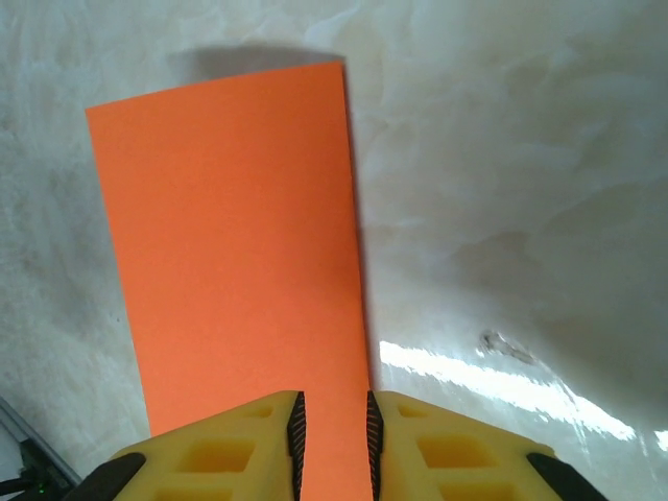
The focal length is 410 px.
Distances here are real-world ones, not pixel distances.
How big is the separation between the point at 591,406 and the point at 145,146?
0.152 metres

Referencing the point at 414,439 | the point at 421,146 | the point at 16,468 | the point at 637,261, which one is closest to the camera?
the point at 414,439

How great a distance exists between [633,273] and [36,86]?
0.341 m

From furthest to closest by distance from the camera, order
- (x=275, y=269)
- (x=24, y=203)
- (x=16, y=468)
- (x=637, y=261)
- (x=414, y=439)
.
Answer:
(x=16, y=468)
(x=24, y=203)
(x=275, y=269)
(x=637, y=261)
(x=414, y=439)

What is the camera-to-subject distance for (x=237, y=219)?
13.6 centimetres

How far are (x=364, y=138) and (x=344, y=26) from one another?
1.31 inches

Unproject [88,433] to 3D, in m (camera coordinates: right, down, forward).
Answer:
(-0.202, 0.146, 0.333)

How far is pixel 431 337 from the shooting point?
4.83 inches

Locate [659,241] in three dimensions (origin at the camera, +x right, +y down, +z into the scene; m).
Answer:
(0.068, -0.003, 0.085)

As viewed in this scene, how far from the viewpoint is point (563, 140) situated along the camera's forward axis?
0.093 m

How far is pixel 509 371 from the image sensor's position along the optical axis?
0.110m

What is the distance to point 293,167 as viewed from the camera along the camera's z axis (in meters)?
0.128

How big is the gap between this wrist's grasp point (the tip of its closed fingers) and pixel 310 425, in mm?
59

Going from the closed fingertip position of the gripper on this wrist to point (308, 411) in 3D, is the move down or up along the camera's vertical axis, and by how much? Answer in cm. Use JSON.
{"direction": "down", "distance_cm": 2.0}

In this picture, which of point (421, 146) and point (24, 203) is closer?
point (421, 146)

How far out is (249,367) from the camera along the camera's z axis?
0.146m

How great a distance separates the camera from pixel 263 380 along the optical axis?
0.479 feet

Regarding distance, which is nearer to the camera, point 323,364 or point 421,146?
point 421,146

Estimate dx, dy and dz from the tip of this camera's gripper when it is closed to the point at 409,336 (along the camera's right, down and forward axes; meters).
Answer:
(0.023, -0.010, 0.034)

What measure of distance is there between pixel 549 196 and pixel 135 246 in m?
0.134

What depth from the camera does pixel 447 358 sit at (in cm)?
12.1

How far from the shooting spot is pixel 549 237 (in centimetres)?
9.8

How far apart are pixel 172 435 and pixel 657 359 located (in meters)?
0.101

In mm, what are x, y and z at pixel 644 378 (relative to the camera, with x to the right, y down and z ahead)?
(70, 28, 91)

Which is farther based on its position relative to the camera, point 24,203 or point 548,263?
point 24,203

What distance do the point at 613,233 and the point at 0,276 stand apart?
0.511m

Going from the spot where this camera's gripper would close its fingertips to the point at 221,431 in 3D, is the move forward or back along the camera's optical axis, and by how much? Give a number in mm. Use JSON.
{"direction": "back", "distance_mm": 23}
